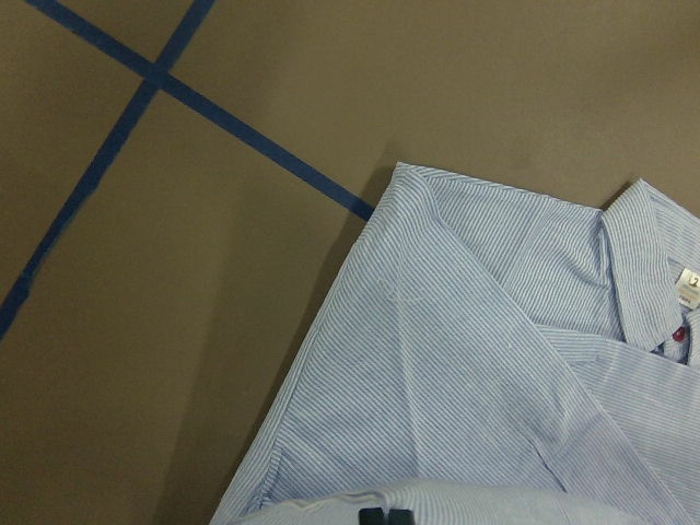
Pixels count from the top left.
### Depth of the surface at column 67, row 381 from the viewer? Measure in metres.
Around 0.293 metres.

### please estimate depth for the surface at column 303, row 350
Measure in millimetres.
Around 315 millimetres.

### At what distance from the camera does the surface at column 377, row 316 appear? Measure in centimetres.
Around 32.5 centimetres.

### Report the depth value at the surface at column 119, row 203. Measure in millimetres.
Around 293 millimetres.

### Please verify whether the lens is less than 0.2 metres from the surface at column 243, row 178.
No.

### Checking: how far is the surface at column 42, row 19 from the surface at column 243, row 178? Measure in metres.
Around 0.138 metres.

